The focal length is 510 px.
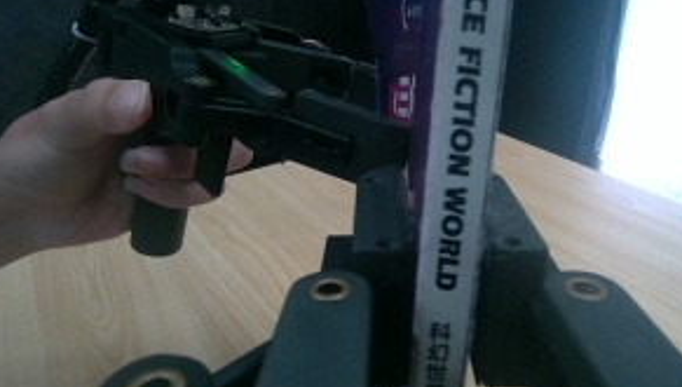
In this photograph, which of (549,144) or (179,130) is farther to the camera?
(549,144)

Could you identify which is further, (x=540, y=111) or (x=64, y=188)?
(x=540, y=111)

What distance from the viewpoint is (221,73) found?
168mm

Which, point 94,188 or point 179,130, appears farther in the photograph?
point 94,188

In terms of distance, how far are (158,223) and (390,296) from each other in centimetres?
19.9

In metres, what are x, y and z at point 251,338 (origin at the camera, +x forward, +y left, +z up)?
(0.344, 0.058, -0.095)

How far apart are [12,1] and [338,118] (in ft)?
3.83

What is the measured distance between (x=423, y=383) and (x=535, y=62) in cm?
159.0

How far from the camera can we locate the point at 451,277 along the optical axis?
0.07 meters

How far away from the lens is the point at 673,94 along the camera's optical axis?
1.65 meters

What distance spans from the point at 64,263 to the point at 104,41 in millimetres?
304

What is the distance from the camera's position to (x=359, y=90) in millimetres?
238

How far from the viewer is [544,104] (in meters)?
1.52

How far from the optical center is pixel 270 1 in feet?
4.11

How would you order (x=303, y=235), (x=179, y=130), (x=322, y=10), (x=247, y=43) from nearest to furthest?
(x=179, y=130), (x=247, y=43), (x=303, y=235), (x=322, y=10)

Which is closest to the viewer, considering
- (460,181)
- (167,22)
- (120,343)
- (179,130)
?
(460,181)

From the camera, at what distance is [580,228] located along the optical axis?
17.65 inches

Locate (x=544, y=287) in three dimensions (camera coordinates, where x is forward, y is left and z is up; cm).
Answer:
(7.2, -3.0, -1.4)

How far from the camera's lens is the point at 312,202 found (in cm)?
51.2

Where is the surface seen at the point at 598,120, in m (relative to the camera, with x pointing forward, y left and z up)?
(1.884, -0.998, 0.281)

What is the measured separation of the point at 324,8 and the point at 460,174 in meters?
1.36

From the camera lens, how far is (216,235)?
465 millimetres

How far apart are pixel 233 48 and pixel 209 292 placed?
0.766 feet
